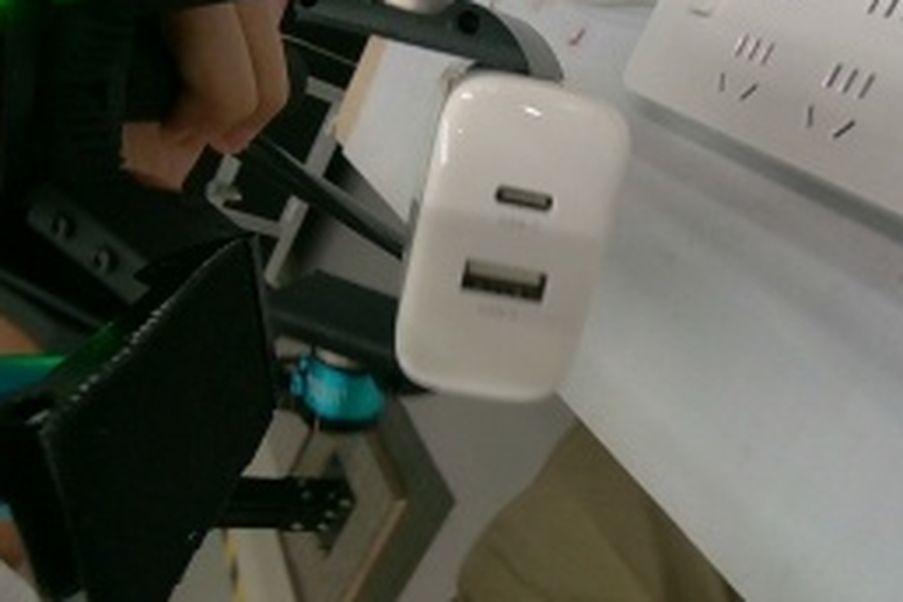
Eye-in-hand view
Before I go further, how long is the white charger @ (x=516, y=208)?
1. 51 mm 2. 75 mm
1
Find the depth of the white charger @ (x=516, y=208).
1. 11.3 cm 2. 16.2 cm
1
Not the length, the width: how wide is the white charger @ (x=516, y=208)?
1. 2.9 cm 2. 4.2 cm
1
